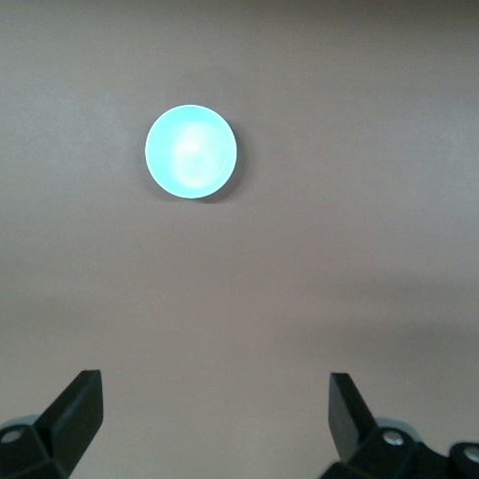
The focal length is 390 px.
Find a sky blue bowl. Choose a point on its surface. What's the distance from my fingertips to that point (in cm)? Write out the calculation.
Where the fingertips would meet: pixel (219, 381), depth ≈ 16.4 cm
Sky blue bowl: pixel (190, 145), depth ≈ 53.8 cm
Ahead = object depth − fingertip depth = 53.8 − 16.4 = 37.4 cm
Right of the fingertips ≈ -6.6 cm
Down from the fingertips ≈ -19.3 cm
Straight-line distance = √(ahead² + right² + down²) = √(37.4² + (-6.6)² + (-19.3)²) = 42.6 cm
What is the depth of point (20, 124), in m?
0.55
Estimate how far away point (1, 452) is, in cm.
9.9
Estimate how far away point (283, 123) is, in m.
0.54
